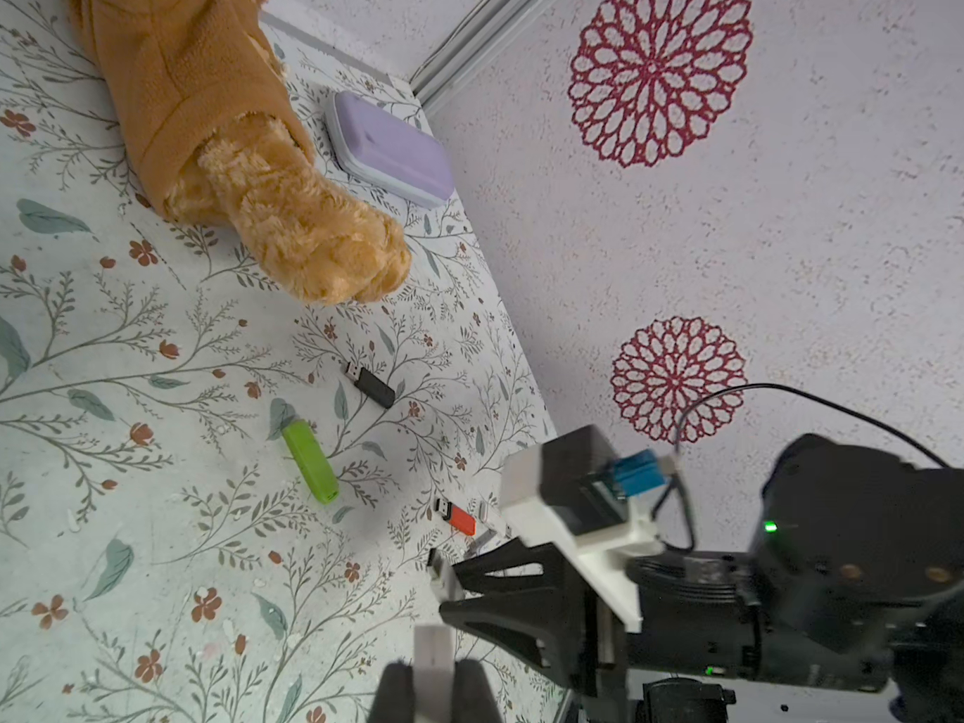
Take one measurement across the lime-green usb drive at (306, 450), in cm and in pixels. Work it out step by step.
Physical span ≈ 6.1 cm
Edge pixels: (291, 422), (332, 500)
Span in pixels = sqrt((332 - 291)^2 + (500 - 422)^2) = 88 px
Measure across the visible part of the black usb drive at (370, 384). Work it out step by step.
Physical span ≈ 5.2 cm
Edge pixels: (346, 367), (394, 402)
Span in pixels = sqrt((394 - 346)^2 + (402 - 367)^2) = 59 px
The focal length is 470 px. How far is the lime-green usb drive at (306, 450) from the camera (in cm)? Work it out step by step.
Depth = focal length * physical span / span in pixels = 470 * 6.1 / 88 = 32.6 cm
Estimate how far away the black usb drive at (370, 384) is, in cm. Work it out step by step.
Depth = focal length * physical span / span in pixels = 470 * 5.2 / 59 = 41.4 cm
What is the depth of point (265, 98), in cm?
27.0
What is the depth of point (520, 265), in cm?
75.6
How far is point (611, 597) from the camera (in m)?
0.21
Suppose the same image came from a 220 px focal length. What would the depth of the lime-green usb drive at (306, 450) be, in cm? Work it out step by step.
Depth = focal length * physical span / span in pixels = 220 * 6.1 / 88 = 15.2 cm
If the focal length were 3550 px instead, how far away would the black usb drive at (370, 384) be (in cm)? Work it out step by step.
Depth = focal length * physical span / span in pixels = 3550 * 5.2 / 59 = 312.9 cm
